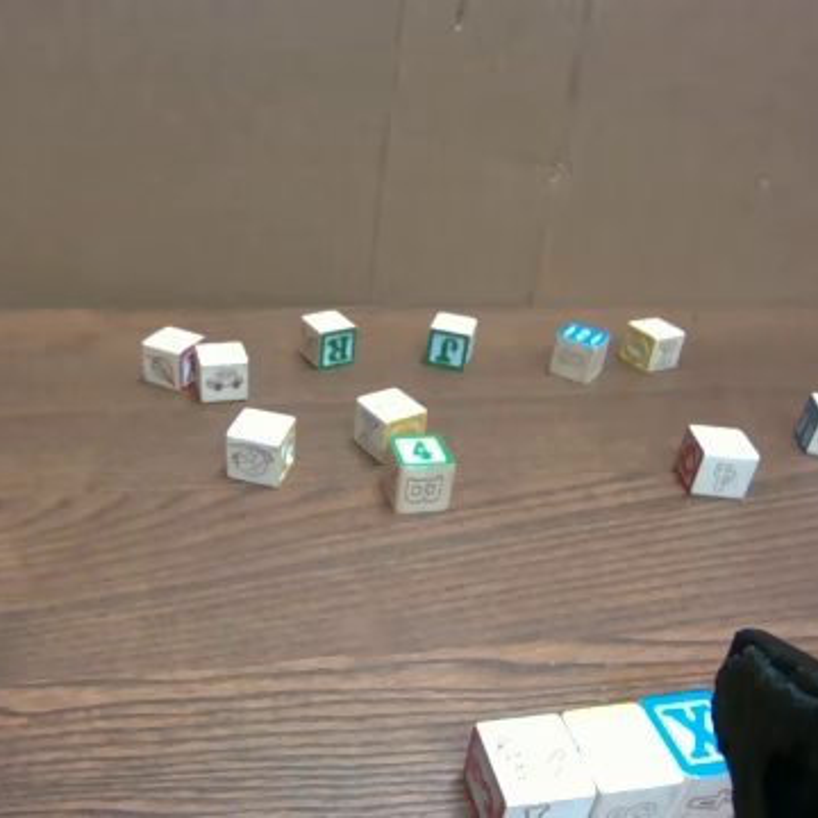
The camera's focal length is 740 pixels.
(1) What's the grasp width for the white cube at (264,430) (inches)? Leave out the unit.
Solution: 1.5
